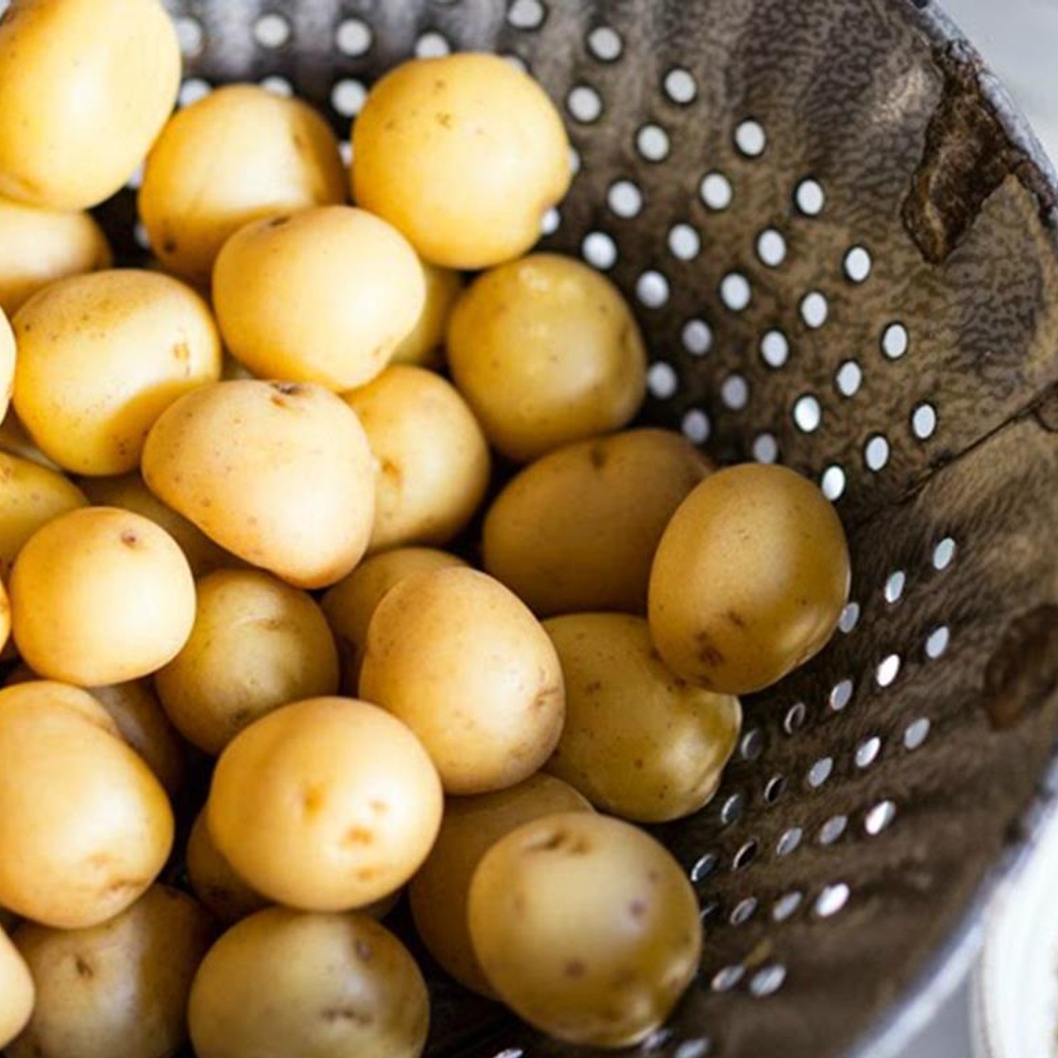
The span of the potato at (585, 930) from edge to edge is 0.04 m.
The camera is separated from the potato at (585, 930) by 0.49 m.
